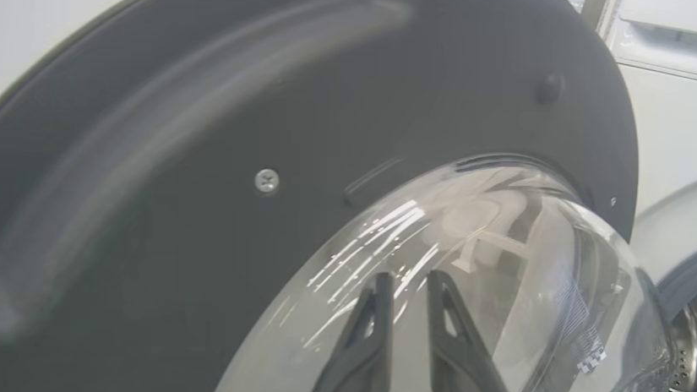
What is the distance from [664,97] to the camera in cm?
32.5

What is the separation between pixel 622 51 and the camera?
34.4 centimetres

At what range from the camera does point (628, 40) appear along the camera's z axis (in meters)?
0.340

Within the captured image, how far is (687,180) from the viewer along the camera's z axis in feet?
1.046

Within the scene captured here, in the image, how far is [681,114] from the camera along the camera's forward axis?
317 millimetres
